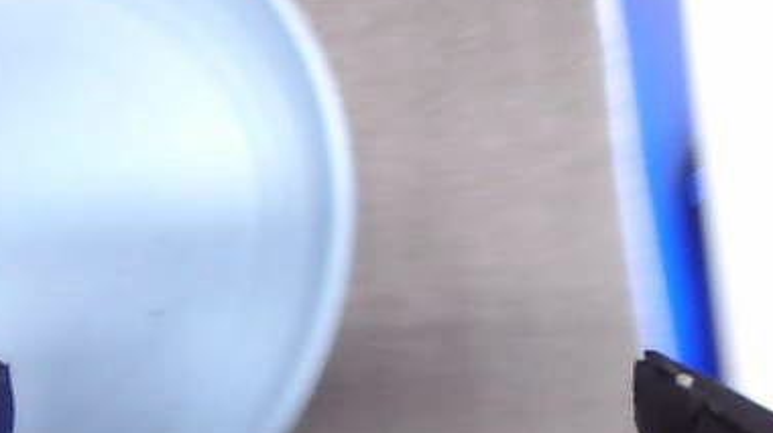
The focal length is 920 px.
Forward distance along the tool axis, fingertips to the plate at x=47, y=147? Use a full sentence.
The approach-axis offset between the TCP and the plate is 9.8 cm.
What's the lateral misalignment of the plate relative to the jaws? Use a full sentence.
The sideways correction needed to align the end effector with the plate is 6.7 cm left.
